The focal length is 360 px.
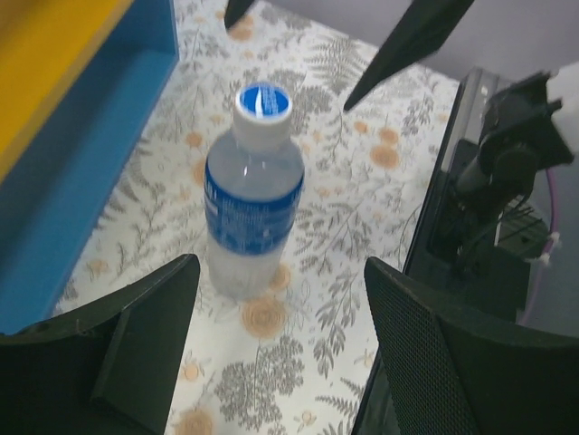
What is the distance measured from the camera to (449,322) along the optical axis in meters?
0.08

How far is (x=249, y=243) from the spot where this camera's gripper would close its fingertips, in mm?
89

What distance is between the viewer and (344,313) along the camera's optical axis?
34.1 cm

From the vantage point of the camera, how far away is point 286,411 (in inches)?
11.41

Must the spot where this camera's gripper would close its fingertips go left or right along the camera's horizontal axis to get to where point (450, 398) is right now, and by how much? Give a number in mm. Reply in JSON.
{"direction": "right", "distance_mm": 36}

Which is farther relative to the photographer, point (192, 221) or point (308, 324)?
point (192, 221)

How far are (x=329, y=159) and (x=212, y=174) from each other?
10.22 inches

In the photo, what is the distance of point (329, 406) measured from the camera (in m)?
0.30

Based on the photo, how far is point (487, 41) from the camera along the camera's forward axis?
21.87 inches

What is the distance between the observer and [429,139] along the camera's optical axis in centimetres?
48.8

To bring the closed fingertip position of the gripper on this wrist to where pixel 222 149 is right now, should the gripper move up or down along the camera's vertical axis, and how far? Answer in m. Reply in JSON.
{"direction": "up", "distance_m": 0.059}

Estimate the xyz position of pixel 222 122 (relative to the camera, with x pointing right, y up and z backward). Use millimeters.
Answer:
(-76, 124, -448)

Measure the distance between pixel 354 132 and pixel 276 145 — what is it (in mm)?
318

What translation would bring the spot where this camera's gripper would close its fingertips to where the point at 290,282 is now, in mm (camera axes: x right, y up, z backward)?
(10, -42, -200)

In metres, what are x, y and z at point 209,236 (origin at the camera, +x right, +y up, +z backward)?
(-0.052, -0.011, -0.254)

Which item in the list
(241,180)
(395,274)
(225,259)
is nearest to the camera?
(395,274)

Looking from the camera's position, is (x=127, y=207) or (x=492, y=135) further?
(x=127, y=207)

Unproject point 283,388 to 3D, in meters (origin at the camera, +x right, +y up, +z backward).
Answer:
(0.001, -0.142, -0.299)

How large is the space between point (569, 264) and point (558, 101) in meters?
0.22

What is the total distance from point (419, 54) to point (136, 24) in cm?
39.3

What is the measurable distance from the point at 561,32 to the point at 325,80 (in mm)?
347

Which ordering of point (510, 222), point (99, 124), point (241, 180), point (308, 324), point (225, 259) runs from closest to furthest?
point (241, 180)
point (225, 259)
point (308, 324)
point (99, 124)
point (510, 222)

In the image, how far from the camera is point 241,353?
308mm

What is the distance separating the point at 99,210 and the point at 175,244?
0.274 ft

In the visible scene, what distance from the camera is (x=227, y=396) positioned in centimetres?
29.0

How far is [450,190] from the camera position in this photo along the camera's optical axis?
430 millimetres

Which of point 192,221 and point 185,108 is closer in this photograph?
point 192,221
